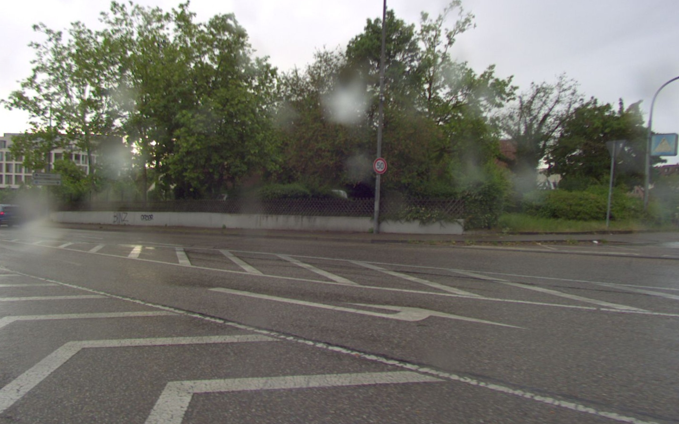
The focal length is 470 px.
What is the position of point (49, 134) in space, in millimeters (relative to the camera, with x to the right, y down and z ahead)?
(-20587, -5369, 31617)

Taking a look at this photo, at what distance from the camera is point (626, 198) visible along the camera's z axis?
64.1ft

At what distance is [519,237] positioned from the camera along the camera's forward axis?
15.0m

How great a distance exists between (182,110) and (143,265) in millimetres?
16861

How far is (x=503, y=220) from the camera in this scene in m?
17.5

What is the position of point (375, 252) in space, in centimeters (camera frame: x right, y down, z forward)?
(98, 110, 1344)

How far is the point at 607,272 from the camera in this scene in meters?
9.44

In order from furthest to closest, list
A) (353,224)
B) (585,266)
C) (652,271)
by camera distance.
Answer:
(353,224), (585,266), (652,271)

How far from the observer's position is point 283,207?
24.4 m

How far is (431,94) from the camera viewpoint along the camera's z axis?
24852 mm

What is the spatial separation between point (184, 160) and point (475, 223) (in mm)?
15206

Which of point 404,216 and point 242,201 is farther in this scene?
point 242,201

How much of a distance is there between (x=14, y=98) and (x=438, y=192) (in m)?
31.0

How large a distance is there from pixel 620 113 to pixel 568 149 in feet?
9.17

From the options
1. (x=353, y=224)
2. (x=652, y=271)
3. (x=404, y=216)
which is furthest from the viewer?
(x=353, y=224)

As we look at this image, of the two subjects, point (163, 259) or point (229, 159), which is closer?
point (163, 259)

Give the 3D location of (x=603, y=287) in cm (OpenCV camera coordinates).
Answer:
(413, 114, 785)

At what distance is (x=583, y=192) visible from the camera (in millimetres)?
18937

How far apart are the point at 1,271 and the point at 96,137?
27955mm

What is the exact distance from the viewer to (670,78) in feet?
60.1

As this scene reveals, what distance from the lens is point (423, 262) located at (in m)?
11.2

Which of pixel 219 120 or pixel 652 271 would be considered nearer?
pixel 652 271

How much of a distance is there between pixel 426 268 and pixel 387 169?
8.72 metres
